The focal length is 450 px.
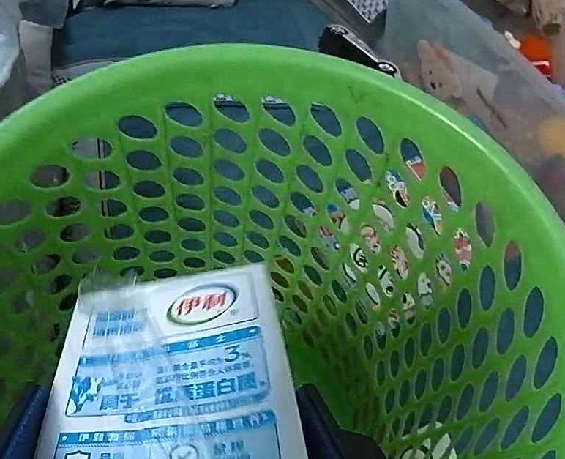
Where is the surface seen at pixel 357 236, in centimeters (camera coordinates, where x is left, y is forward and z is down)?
(-4.4, 25.9, 0.4)

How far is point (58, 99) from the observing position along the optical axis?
164 mm

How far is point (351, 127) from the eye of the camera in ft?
0.711

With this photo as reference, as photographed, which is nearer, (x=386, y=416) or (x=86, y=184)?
(x=86, y=184)

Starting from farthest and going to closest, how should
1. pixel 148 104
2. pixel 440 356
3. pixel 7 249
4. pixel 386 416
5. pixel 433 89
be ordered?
pixel 433 89 > pixel 386 416 > pixel 440 356 > pixel 148 104 > pixel 7 249

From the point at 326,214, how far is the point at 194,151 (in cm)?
8.4

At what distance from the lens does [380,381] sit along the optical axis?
0.290 m

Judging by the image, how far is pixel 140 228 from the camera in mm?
239

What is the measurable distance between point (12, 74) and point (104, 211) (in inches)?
4.41

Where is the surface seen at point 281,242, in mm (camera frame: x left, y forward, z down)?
(1, 288, 8)

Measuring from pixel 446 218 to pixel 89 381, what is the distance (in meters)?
0.178

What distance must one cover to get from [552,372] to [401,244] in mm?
109

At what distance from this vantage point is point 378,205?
0.789ft

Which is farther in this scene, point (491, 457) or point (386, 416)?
point (386, 416)

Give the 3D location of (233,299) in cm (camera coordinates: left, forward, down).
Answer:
(1.3, 12.5, 1.9)

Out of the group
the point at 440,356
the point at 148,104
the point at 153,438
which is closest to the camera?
the point at 153,438

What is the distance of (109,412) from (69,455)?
1.4 centimetres

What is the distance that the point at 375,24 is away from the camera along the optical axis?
70.5 cm

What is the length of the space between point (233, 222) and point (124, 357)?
0.568ft

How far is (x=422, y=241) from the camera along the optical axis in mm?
231

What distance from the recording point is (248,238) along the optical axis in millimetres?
285

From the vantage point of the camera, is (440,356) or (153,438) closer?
(153,438)
